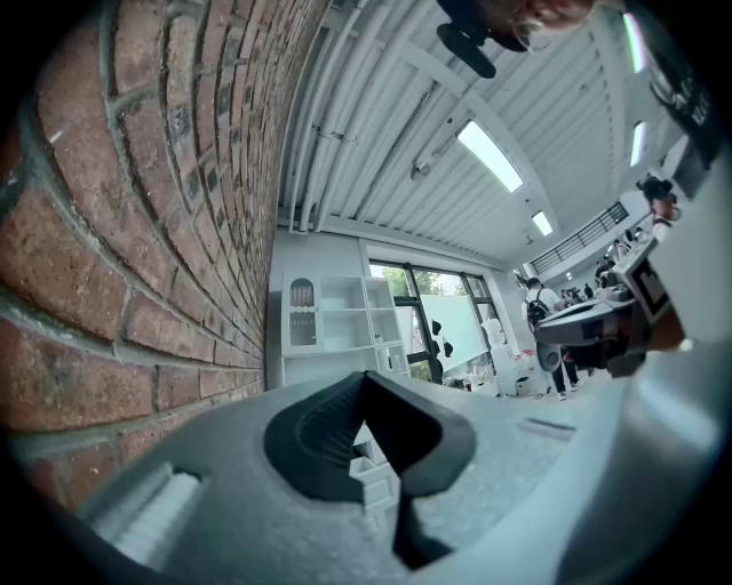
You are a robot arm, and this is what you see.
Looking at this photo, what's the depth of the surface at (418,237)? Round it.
2.7 meters

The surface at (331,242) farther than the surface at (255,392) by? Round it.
1.4 meters

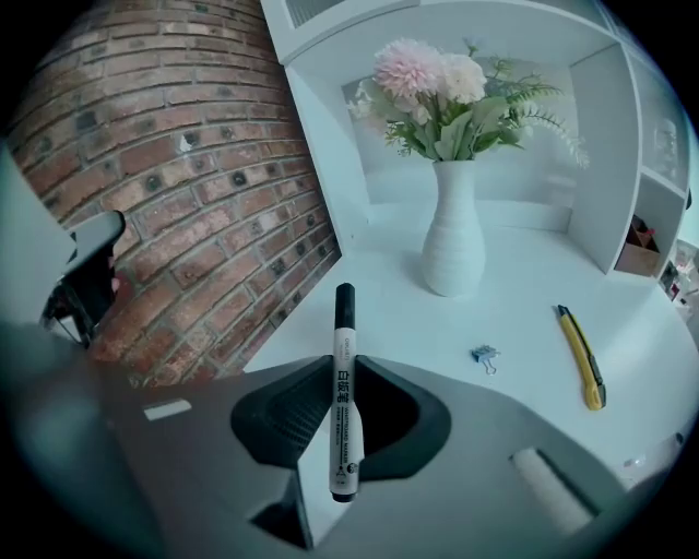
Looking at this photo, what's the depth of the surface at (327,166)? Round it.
0.3 meters

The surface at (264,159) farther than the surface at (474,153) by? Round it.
0.2 meters

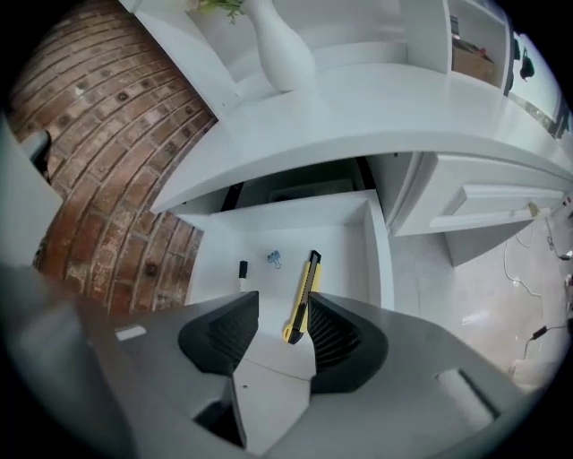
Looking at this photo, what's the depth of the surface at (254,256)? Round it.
0.3 meters

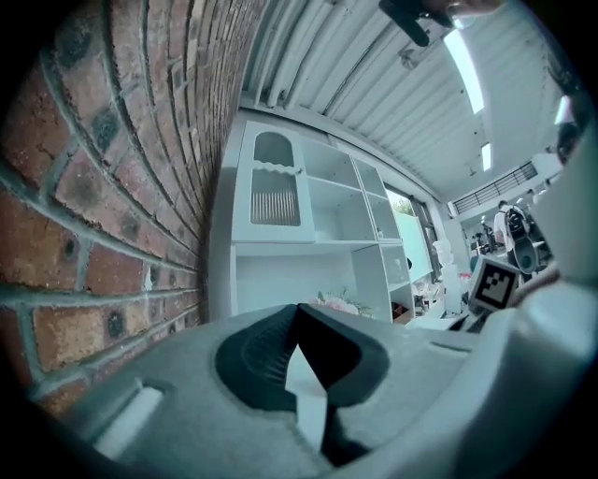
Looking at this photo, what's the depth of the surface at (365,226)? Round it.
0.8 meters

